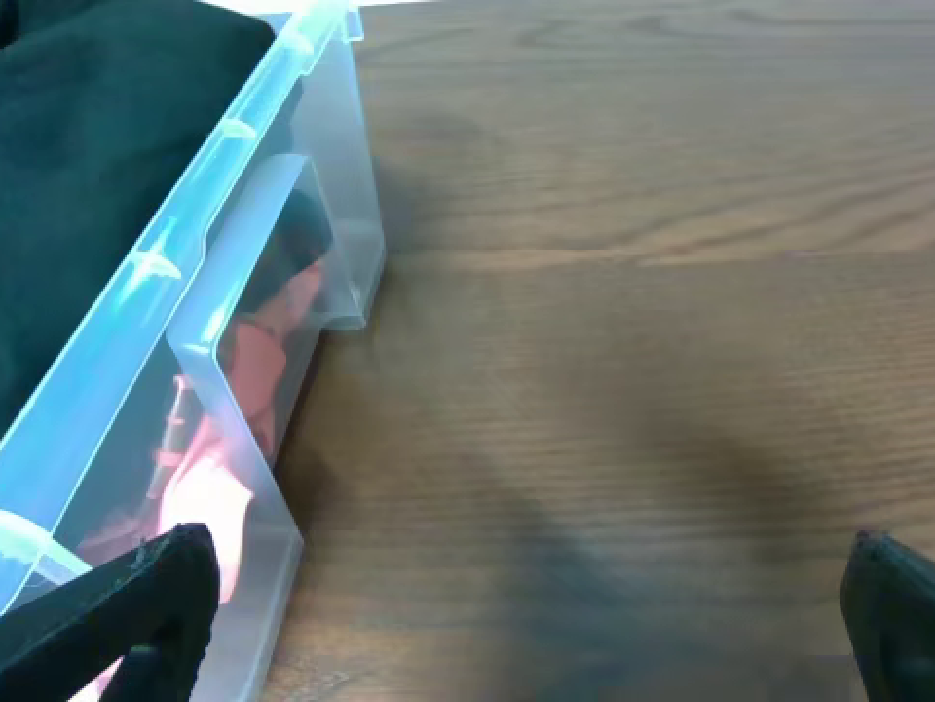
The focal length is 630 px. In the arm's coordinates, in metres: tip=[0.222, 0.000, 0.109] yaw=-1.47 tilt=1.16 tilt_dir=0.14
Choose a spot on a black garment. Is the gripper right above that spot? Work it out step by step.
Black garment: at (71, 104)
Where the gripper would land: below the picture
Gap right in the picture ≈ -0.129 m
Gap up in the picture ≈ 0.133 m
Picture right, in the arm's axes = (cos(yaw), sin(yaw)) = (cos(-1.47), sin(-1.47)) = (0.101, -0.995)
Picture up, in the arm's axes = (-sin(yaw), cos(yaw)) = (0.995, 0.101)
Move = gap right * picture right + gap up * picture up = -0.129 * (0.101, -0.995) + 0.133 * (0.995, 0.101) = (0.119, 0.142) m
New position = tip + move = (0.222, 0.000) + (0.119, 0.142) = (0.341, 0.142) m
Length of the move = sqrt(0.119^2 + 0.142^2) = 0.185 m
Lined up (within 0.02 m)? 0.185 >= 0.02, so no
